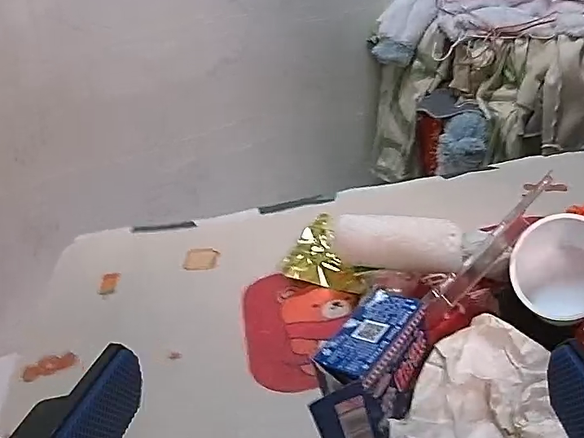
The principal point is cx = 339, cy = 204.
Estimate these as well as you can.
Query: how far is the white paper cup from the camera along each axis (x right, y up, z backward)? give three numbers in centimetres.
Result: (17.5, -5.1, -36.4)
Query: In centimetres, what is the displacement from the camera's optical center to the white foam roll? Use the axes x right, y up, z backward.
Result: (4.9, -3.6, -43.5)
